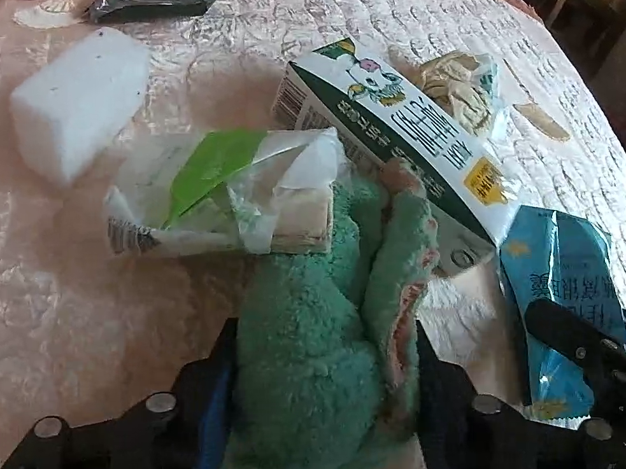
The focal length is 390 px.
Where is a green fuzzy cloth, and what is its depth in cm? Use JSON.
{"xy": [326, 339], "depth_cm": 9.0}
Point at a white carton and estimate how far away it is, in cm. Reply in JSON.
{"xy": [340, 86], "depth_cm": 15.5}
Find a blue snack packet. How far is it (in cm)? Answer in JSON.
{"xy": [552, 253], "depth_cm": 16.9}
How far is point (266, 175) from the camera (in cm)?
11.7
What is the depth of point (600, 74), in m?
1.161
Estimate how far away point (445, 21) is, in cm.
32.5
